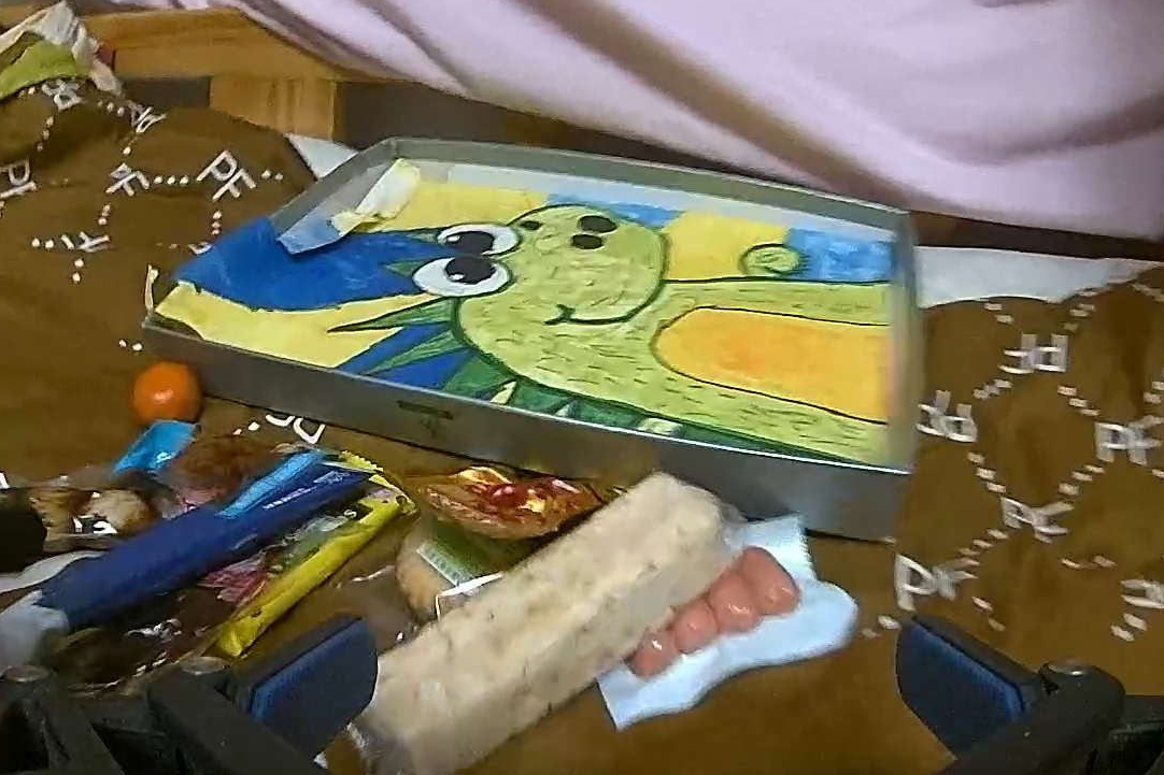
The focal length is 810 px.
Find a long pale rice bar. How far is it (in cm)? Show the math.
Pixel: (551, 608)
Edges: (500, 575), (581, 692)
Span in pixels = √((581 - 500)² + (692 - 575)²) = 142 px
Actual span ≈ 4.2 cm
Distance = focal length · actual span / span in pixels = 810 · 4.2 / 142 = 24.0 cm
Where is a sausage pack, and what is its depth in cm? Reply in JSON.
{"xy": [723, 620], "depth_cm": 25.7}
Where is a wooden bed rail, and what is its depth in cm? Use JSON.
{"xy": [239, 56], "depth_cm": 51.3}
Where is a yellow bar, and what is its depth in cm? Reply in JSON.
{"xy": [303, 565], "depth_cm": 25.7}
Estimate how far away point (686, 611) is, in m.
0.258
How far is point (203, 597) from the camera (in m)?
0.223
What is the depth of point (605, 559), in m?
0.236
